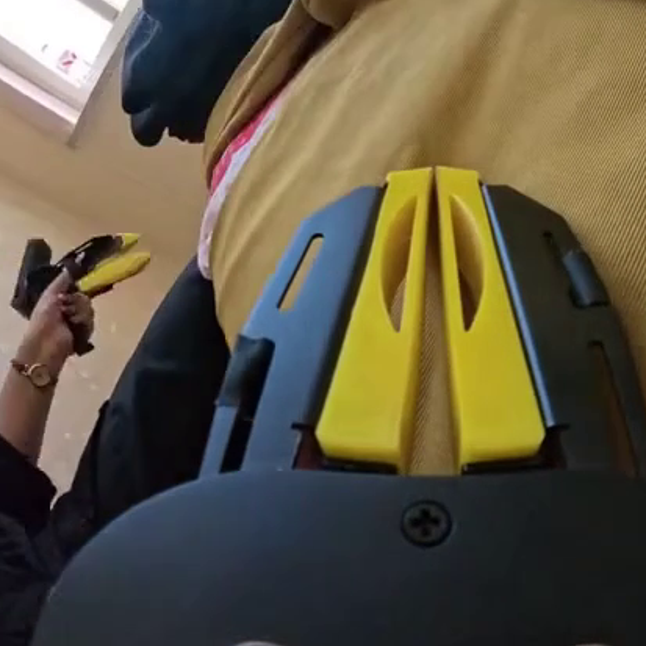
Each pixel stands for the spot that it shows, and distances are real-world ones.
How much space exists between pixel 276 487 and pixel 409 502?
17 millimetres

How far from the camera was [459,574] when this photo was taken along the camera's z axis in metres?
0.049

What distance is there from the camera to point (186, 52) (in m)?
0.674

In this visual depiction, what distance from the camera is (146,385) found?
1.621ft

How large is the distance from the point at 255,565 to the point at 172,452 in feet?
1.489

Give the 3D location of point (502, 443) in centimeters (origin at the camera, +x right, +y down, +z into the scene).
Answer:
(2.6, 2.0, 6.5)

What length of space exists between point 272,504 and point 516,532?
0.101 feet

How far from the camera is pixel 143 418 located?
481 millimetres

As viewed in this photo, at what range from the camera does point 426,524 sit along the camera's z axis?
0.056 m

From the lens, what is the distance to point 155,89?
743mm

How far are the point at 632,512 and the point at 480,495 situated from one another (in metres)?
0.020

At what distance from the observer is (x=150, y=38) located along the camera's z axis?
66.1 cm

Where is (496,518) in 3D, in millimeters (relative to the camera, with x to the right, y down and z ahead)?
(20, 26, 52)

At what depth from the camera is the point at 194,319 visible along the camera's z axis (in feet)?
1.664

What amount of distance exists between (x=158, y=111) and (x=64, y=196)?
1.417 metres

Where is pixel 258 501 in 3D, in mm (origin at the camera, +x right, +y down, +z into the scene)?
(-9, 24, 60)

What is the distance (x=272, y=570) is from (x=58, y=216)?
2.234 metres

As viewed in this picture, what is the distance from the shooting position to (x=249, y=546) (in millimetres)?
56
